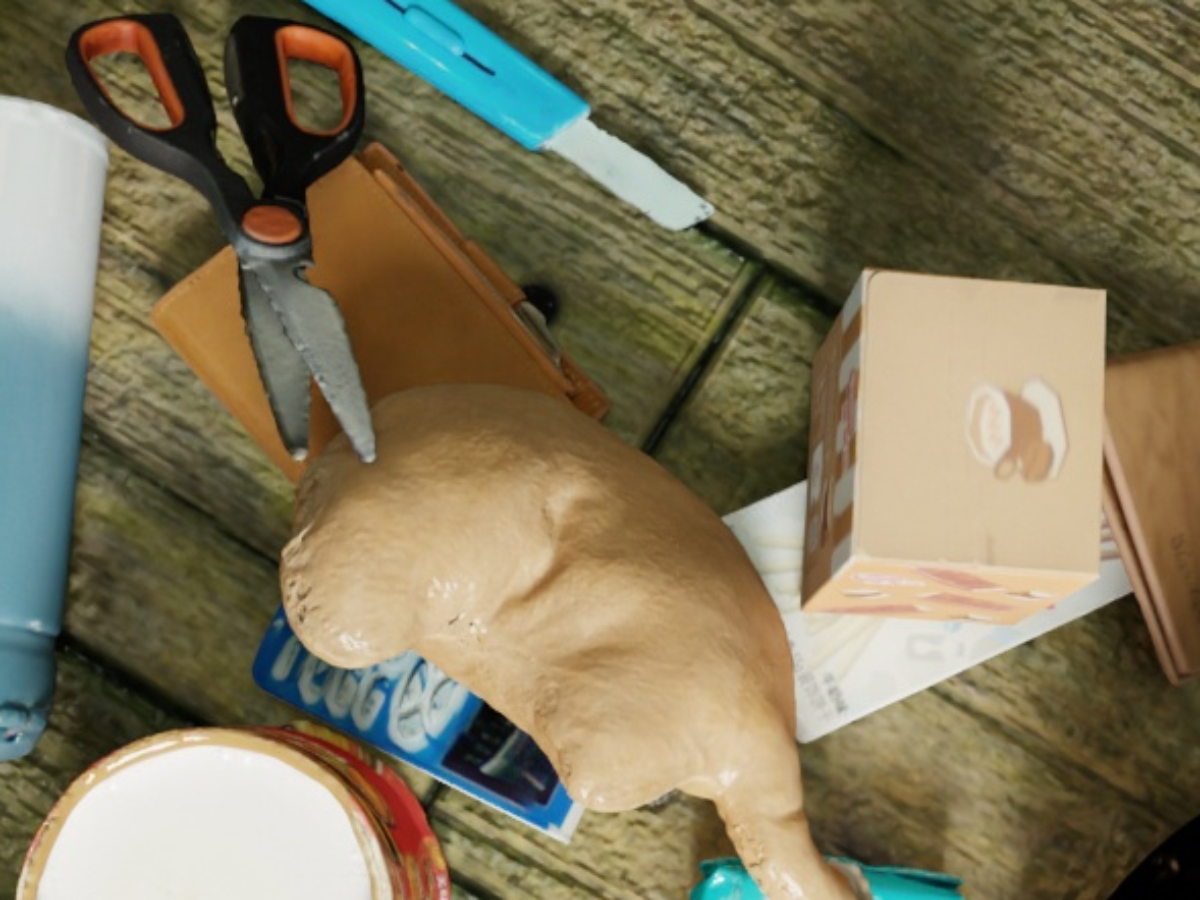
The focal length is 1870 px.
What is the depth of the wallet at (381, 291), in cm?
65.8
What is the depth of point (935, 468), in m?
0.568
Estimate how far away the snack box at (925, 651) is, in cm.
66.5
